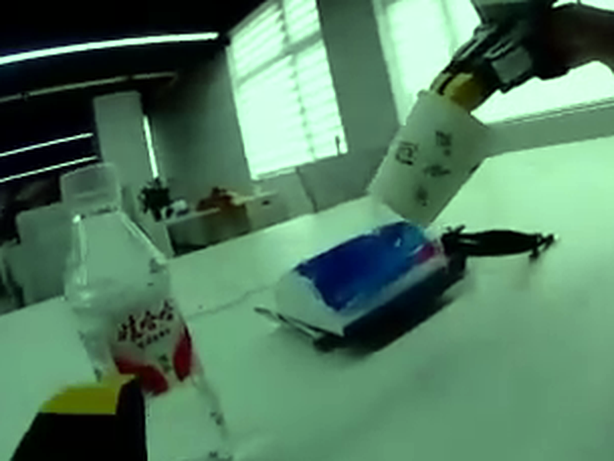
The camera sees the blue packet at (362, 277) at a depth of 0.4 m.
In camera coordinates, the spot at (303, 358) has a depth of 0.4 m.
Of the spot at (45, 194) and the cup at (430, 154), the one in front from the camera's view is the cup at (430, 154).
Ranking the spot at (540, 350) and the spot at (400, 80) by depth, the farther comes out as the spot at (400, 80).
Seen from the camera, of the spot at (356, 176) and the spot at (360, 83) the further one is the spot at (360, 83).
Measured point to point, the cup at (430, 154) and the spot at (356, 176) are 1.6 m apart.
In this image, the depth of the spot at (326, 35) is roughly 3.4 m.
